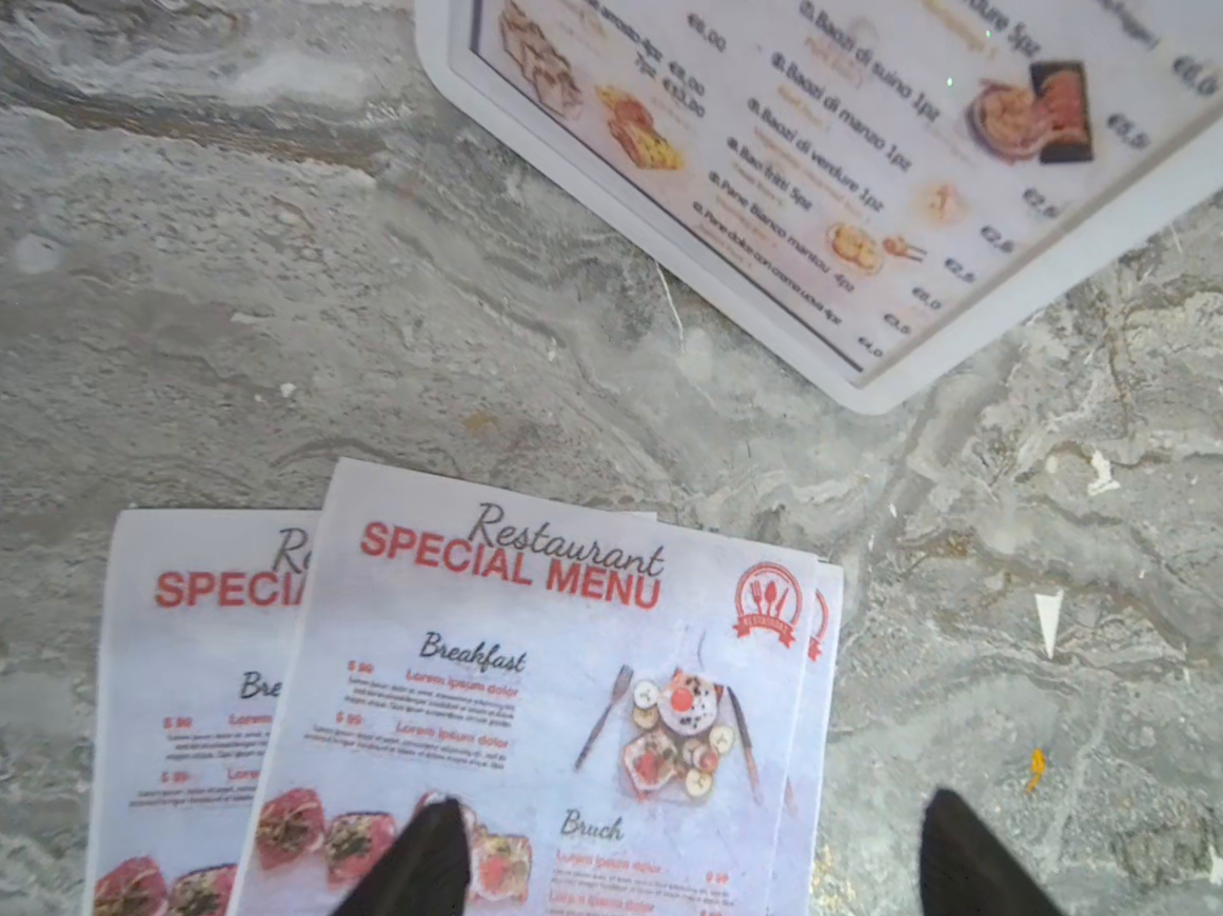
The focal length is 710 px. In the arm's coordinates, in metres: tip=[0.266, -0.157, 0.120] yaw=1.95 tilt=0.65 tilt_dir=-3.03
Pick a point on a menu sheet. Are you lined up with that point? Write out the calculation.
Menu sheet: at (873, 12)
Where the gripper would land if lowered vertically: (616, 680)
Error right in the image ≈ 0.035 m
Error up in the image ≈ 0.123 m
Image right, in the arm's axes = (cos(yaw), sin(yaw)) = (cos(1.95), sin(1.95)) = (-0.370, 0.929)
Image up, in the arm's axes = (-sin(yaw), cos(yaw)) = (-0.929, -0.370)
Move = error right * image right + error up * image up = 0.035 * (-0.370, 0.929) + 0.123 * (-0.929, -0.370) = (-0.127, -0.013) m
Target = tip + move = (0.266, -0.157) + (-0.127, -0.013) = (0.139, -0.170) m
Length of the move = sqrt((-0.127)^2 + (-0.013)^2) = 0.128 m
Lined up (within 0.02 m)? 0.128 >= 0.02, so no
